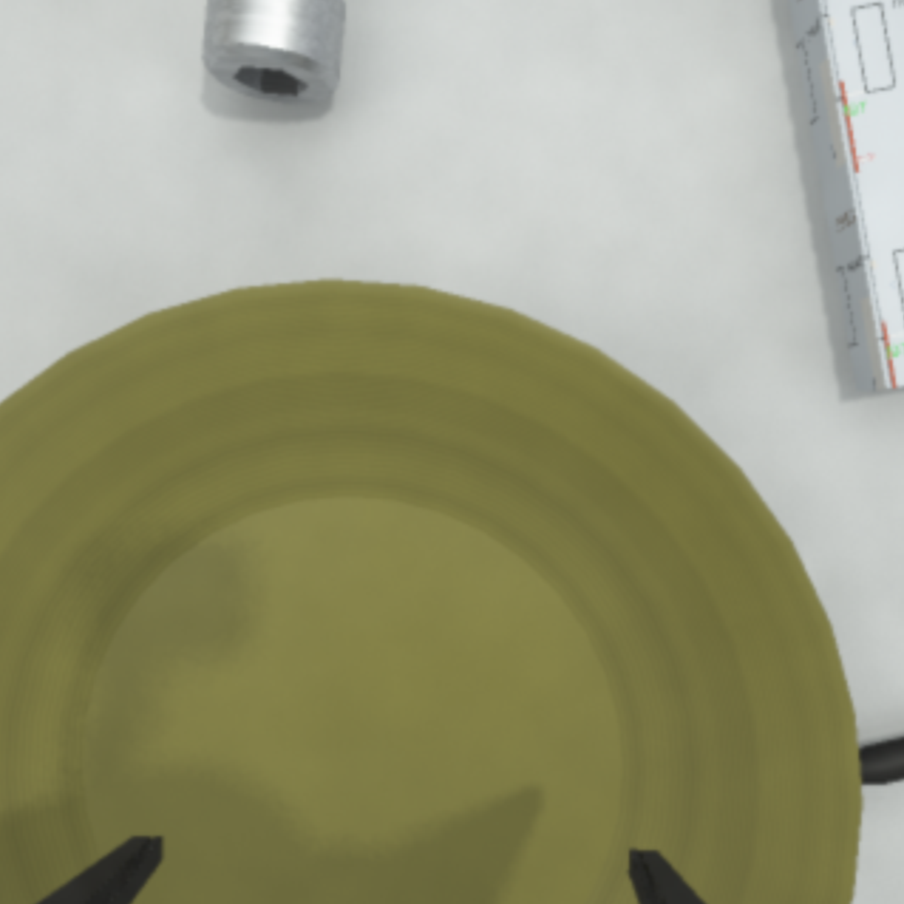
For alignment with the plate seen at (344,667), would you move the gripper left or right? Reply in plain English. To bring the tool in line with the plate seen at (344,667), nudge it left.
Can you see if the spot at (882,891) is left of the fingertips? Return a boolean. false
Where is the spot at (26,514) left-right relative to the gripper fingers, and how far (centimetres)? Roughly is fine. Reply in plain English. In the left-right direction, the spot at (26,514) is displaced from the claw by 9 cm to the left.
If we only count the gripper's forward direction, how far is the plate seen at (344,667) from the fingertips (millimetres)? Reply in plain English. For the fingertips to be even with the plate seen at (344,667), the arm must advance 58 mm.
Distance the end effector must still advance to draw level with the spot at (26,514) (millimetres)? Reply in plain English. The along-axis distance from the fingertips to the spot at (26,514) works out to 46 mm.
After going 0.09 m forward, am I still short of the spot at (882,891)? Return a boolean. false
